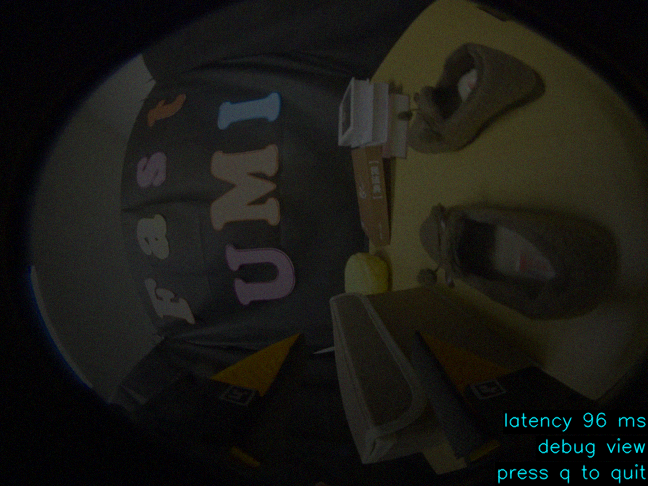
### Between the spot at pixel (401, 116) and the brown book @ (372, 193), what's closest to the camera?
the spot at pixel (401, 116)

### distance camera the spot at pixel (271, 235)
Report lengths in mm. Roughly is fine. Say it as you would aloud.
nine hundred twenty-five millimetres

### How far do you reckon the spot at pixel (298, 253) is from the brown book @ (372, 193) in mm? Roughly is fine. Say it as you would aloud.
five hundred thirty-five millimetres

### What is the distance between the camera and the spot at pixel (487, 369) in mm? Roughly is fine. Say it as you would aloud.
sixty-nine millimetres

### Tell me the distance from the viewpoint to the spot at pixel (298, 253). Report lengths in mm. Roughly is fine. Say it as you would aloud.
nine hundred fifty-three millimetres

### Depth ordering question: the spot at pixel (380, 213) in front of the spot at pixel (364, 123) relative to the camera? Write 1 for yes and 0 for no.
0

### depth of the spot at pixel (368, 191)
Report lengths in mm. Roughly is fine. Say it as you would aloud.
five hundred fifteen millimetres

